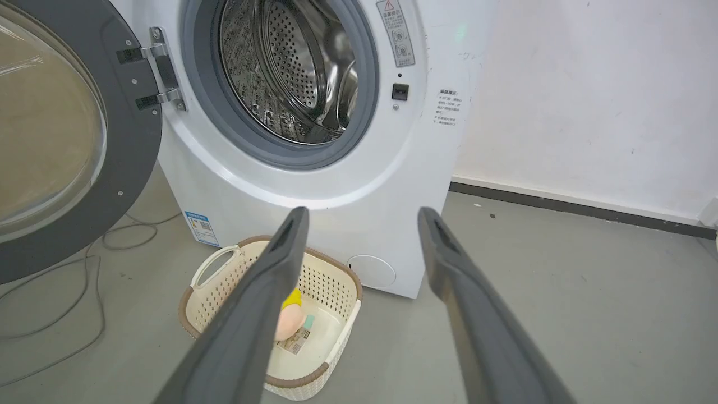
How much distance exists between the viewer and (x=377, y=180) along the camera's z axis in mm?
480

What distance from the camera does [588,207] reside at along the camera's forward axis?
90.0 cm

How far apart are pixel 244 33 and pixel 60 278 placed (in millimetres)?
793

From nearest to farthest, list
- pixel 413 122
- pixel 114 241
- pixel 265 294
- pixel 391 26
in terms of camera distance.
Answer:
1. pixel 265 294
2. pixel 391 26
3. pixel 413 122
4. pixel 114 241

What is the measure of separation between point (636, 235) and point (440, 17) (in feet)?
3.409

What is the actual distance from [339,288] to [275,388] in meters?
0.211

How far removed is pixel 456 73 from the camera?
34.1cm

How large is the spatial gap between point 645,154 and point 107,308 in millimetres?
1496

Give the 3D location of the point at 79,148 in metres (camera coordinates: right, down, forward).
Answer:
(-0.427, -0.079, 0.405)

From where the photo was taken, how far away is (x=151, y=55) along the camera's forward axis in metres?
0.439

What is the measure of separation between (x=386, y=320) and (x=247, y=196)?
0.415 metres

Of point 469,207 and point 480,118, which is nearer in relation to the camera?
point 480,118

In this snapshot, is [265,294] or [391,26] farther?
[391,26]

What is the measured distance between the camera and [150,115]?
1.529ft

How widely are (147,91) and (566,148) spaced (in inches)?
41.55

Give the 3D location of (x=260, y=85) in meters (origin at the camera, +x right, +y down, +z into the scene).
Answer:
(-0.256, -0.304, 0.722)

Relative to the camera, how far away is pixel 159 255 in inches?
29.72

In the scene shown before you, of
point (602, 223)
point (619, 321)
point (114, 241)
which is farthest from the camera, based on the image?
point (602, 223)

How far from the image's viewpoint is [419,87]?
0.377 metres

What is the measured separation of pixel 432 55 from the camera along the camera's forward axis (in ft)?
1.107

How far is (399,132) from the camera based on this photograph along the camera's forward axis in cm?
42.7

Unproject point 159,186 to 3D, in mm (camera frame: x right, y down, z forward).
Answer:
(-745, -52, 1020)
